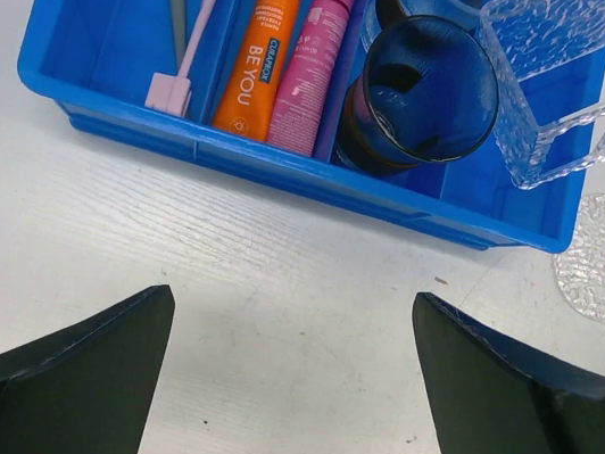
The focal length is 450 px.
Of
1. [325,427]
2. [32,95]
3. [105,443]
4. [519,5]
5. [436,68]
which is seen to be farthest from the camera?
[325,427]

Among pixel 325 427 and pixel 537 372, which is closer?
pixel 537 372

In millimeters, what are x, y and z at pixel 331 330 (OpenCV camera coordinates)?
(22, 79, 340)

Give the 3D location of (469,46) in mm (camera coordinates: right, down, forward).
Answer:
(93, -101, 253)

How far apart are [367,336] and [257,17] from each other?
9.66 inches

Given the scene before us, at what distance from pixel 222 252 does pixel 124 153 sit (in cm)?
9.7

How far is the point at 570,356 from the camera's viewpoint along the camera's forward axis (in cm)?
39.1

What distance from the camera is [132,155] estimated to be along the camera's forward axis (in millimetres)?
316

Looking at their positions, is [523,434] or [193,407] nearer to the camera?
[523,434]

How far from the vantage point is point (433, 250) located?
1.200 feet

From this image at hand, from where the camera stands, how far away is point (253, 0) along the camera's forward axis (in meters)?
0.332

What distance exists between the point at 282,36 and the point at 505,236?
199 millimetres

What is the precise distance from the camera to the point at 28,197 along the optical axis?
29.8 cm

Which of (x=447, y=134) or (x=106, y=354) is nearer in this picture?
(x=106, y=354)

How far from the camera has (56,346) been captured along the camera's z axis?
9.2 centimetres

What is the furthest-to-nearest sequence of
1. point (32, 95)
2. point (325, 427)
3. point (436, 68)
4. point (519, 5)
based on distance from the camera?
point (325, 427) → point (32, 95) → point (436, 68) → point (519, 5)

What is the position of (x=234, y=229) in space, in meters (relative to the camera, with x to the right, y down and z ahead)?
(-0.049, 0.002, 0.329)

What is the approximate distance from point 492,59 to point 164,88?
184 mm

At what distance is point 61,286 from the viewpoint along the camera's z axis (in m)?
0.298

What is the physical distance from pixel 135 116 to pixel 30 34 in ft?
0.213

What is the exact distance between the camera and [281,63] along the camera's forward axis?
0.315 metres

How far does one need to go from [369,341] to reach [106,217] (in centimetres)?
21.4

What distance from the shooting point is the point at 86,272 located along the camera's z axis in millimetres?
303
